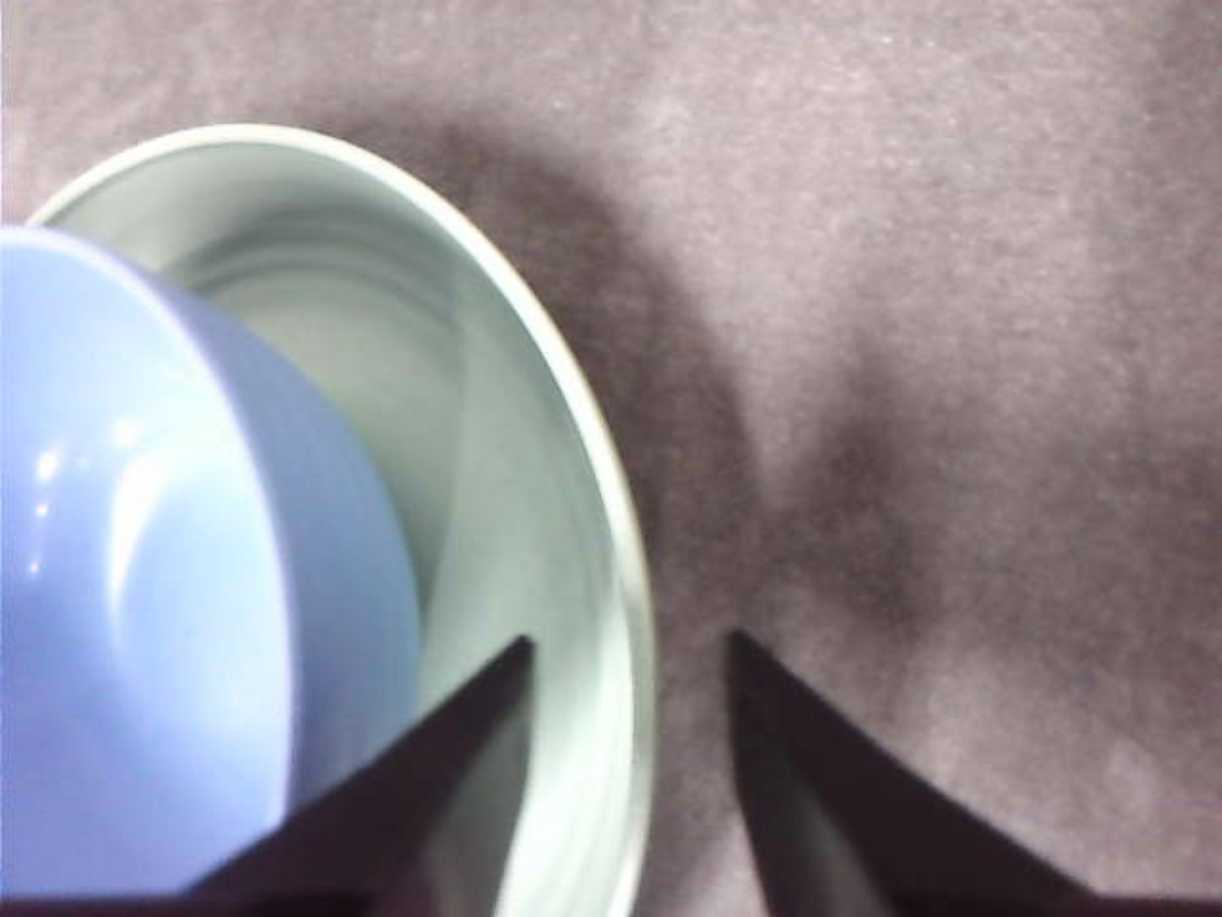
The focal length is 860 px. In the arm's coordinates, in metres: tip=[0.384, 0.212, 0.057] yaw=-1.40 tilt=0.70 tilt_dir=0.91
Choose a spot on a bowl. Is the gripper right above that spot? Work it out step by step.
Bowl: at (155, 631)
Spot straight below the gripper: (646, 660)
Offset right in the image ≈ -0.112 m
Offset up in the image ≈ -0.001 m
Image right, in the arm's axes = (cos(yaw), sin(yaw)) = (cos(-1.40), sin(-1.40)) = (0.170, -0.985)
Image up, in the arm's axes = (-sin(yaw), cos(yaw)) = (0.985, 0.170)
Move = offset right × image right + offset up × image up = -0.112 × (0.170, -0.985) + (-0.001) × (0.985, 0.170) = (-0.020, 0.110) m
Goal = tip + move = (0.384, 0.212) + (-0.020, 0.110) = (0.364, 0.322) m
Length of the move = √((-0.020)² + 0.110²) = 0.112 m
Lined up (within 0.02 m)? 0.112 ≥ 0.02, so no
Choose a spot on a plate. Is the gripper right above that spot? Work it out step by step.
Plate: at (518, 478)
Spot straight below the gripper: (646, 660)
Offset right in the image ≈ -0.031 m
Offset up in the image ≈ 0.029 m
Image right, in the arm's axes = (cos(yaw), sin(yaw)) = (cos(-1.40), sin(-1.40)) = (0.170, -0.985)
Image up, in the arm's axes = (-sin(yaw), cos(yaw)) = (0.985, 0.170)
Move = offset right × image right + offset up × image up = -0.031 × (0.170, -0.985) + 0.029 × (0.985, 0.170) = (0.023, 0.035) m
Goal = tip + move = (0.384, 0.212) + (0.023, 0.035) = (0.407, 0.247) m
Length of the move = √(0.023² + 0.035²) = 0.042 m
Lined up (within 0.02 m)? 0.042 ≥ 0.02, so no
